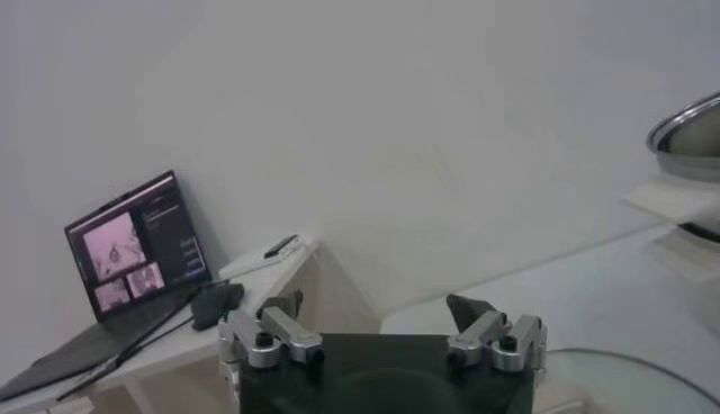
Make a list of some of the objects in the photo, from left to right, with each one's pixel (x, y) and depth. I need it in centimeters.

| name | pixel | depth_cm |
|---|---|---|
| black laptop | [140, 258] | 83.1 |
| black computer mouse | [212, 303] | 51.0 |
| metal pot | [685, 144] | 38.0 |

